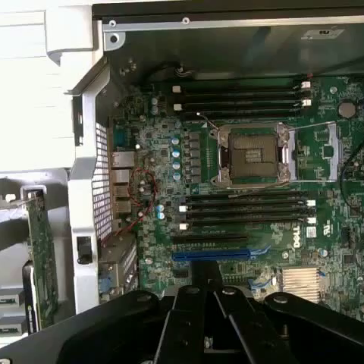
The socket at pixel 253,154 from point 149,303, distance (meters)? Answer in a sentence.
=> I'd say 0.286 meters.
please estimate depth for point 84,105
Answer in meters. Tell me briefly.
=> Estimated at 0.220 meters.
nearer the camera? point 3,205 or the socket at pixel 253,154
Tell me briefly.
=> Going with point 3,205.
In this picture, how far from the camera is point 86,283 (meters)? Tell me briefly.
=> Estimated at 0.207 meters.
What distance is point 30,136 from the camera at (meters)? Answer in a sentence.
=> It's 0.367 meters away.
